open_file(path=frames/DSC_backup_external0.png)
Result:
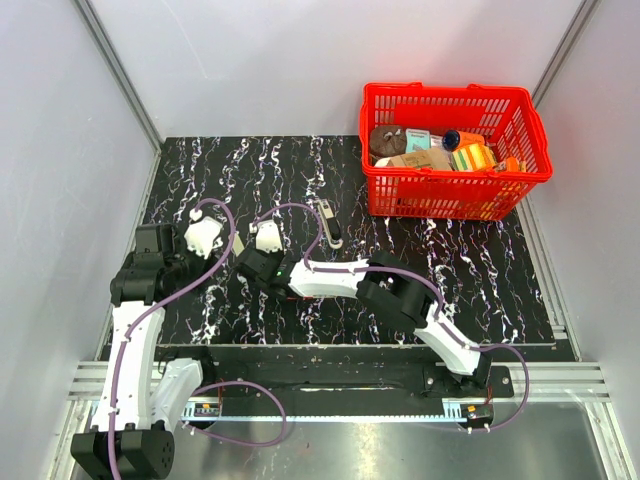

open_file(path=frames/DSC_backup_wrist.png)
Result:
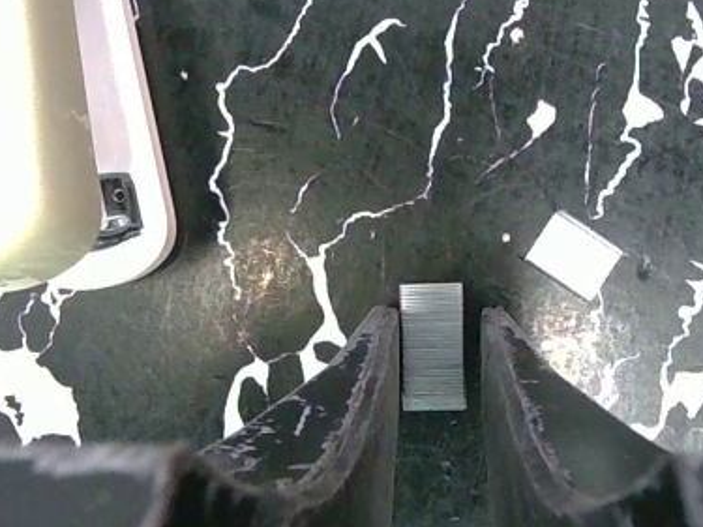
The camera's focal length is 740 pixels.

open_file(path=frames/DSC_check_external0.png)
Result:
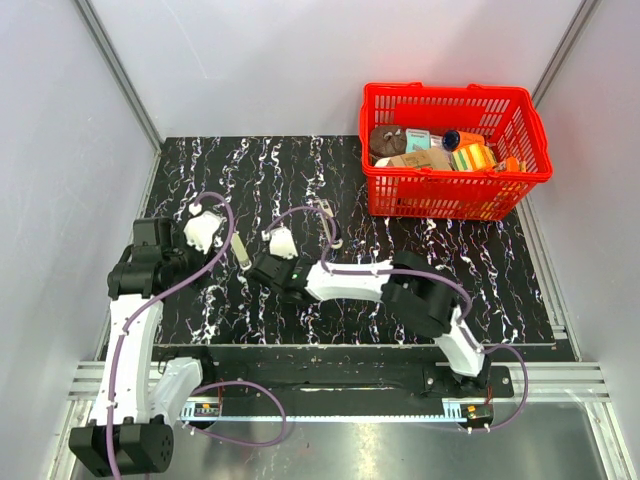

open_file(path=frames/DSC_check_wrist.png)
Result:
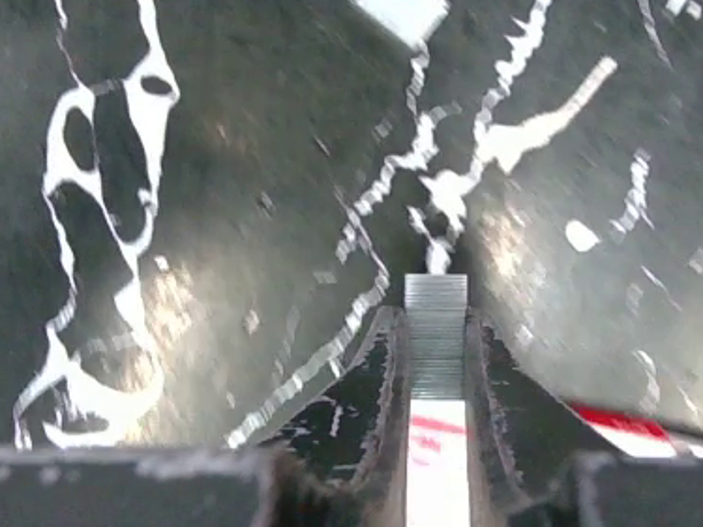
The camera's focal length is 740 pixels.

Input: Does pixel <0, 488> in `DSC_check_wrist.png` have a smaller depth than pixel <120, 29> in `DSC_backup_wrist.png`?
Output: Yep
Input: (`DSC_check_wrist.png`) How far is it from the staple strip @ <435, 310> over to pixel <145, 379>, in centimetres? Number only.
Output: 6.7
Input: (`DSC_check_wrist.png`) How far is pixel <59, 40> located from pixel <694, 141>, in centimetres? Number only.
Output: 13.9
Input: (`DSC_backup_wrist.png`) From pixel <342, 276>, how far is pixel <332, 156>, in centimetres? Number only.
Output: 2.5
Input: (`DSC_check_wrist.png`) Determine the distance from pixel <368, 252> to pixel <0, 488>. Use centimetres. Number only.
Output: 12.9
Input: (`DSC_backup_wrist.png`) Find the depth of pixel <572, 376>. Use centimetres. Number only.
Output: 15.0
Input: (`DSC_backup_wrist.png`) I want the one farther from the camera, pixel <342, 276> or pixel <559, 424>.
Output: pixel <342, 276>
